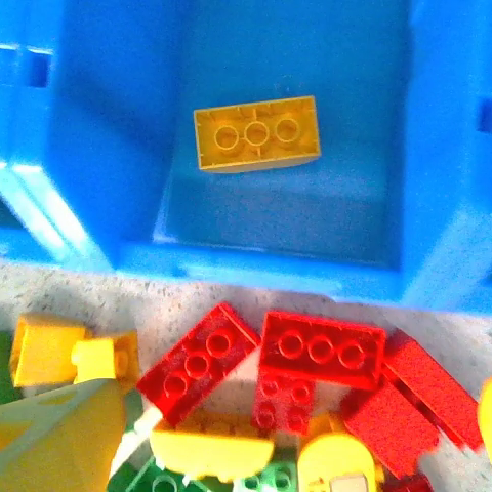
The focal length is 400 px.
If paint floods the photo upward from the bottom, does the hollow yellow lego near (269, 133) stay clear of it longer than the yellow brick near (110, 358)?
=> Yes.
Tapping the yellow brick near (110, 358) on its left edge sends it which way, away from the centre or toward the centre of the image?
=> Toward the centre.
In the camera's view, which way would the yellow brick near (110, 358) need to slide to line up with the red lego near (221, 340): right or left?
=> Right.
